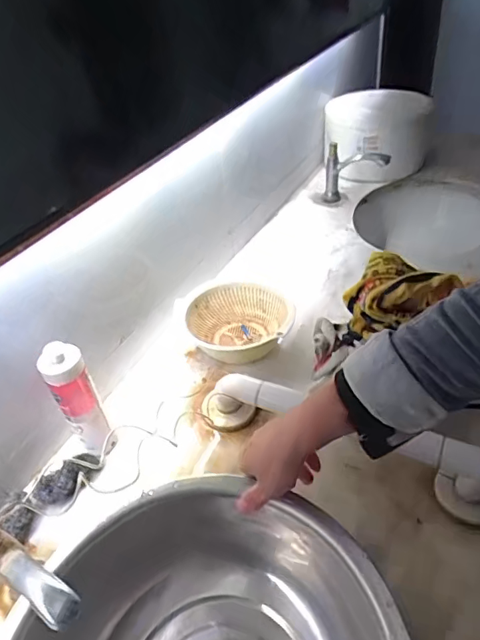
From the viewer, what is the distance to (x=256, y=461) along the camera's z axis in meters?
0.45

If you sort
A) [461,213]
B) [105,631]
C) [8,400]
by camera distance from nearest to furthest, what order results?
[105,631]
[8,400]
[461,213]

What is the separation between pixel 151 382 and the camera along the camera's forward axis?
29.35 inches

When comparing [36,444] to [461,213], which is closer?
[36,444]

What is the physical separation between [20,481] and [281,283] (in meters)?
0.56

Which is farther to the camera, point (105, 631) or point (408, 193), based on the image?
point (408, 193)

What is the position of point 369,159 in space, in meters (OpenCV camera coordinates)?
(0.285, -0.354, 1.040)

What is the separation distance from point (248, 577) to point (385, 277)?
40.9 centimetres

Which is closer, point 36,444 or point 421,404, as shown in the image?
point 421,404

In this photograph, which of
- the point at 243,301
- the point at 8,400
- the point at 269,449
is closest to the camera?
the point at 269,449

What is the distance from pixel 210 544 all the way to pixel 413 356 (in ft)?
1.09

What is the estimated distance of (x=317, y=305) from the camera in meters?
0.87

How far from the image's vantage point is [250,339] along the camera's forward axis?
772 mm

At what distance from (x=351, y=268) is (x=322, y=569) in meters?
0.59

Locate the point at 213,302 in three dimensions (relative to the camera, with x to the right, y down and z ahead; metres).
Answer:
(-0.044, -0.030, 0.796)

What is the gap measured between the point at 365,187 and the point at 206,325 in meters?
0.62

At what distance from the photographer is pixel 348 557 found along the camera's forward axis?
0.44 meters

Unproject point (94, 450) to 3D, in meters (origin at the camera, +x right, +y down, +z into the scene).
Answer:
(-0.196, 0.176, 0.634)

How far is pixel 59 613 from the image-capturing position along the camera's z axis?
0.40 meters

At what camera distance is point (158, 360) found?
758 millimetres

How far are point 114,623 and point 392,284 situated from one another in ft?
1.67

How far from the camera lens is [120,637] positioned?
50.7cm

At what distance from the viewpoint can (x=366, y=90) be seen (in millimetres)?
1205
